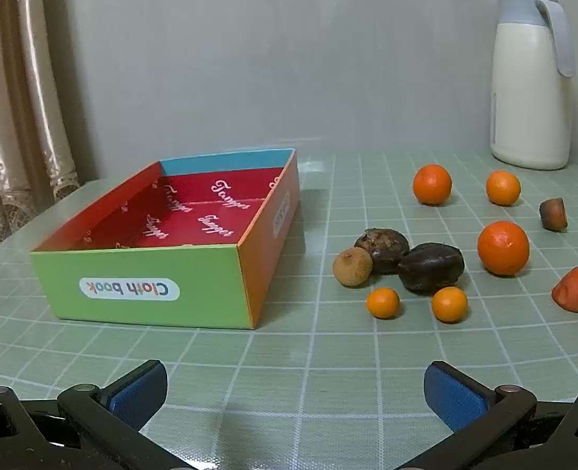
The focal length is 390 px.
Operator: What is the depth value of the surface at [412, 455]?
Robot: Approximately 136 mm.
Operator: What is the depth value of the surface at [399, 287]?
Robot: Approximately 257 mm.
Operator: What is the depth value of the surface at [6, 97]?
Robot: Approximately 556 mm.
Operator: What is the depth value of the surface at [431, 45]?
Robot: Approximately 542 mm.
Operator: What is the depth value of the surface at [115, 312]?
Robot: Approximately 243 mm.
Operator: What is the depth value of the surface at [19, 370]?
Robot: Approximately 205 mm.
